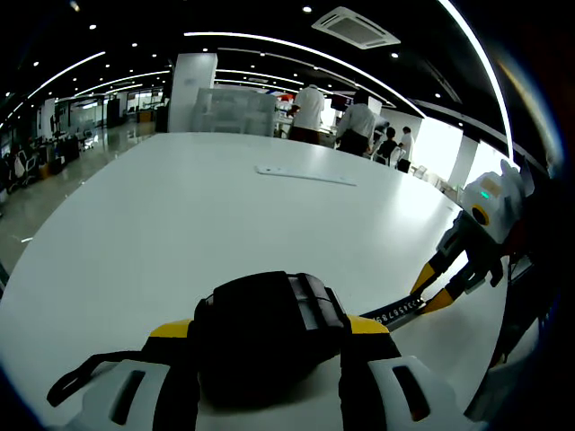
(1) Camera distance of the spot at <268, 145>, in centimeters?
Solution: Roughly 69.5 cm
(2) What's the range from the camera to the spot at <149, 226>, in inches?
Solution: Roughly 8.2 in
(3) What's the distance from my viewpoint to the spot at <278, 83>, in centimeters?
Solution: Roughly 512.3 cm
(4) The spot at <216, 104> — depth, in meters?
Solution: Roughly 0.910 m
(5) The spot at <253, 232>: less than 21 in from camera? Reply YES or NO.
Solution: YES
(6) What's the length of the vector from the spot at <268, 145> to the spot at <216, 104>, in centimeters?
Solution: Roughly 56.2 cm
